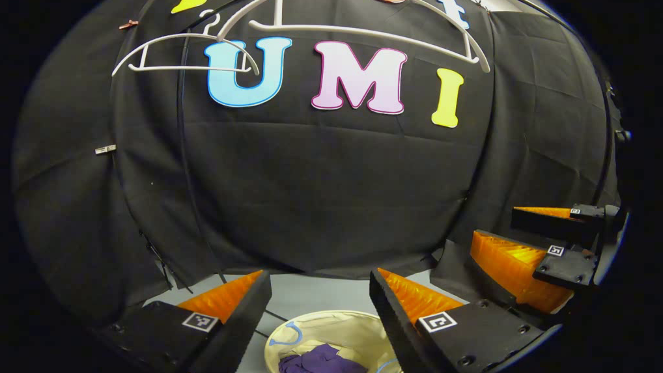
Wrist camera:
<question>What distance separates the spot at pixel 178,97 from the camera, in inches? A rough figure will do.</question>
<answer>About 13 in from the camera.</answer>
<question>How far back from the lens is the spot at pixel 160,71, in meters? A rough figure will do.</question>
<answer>That's 0.46 m.</answer>
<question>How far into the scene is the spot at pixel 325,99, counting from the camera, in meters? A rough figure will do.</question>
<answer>It's roughly 0.56 m from the lens.</answer>
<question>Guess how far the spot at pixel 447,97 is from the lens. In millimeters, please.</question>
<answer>619 mm.</answer>
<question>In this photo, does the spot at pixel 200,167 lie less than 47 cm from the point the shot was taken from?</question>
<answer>no</answer>
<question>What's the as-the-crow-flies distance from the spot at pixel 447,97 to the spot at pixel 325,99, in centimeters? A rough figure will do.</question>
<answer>I'd say 46 cm.</answer>
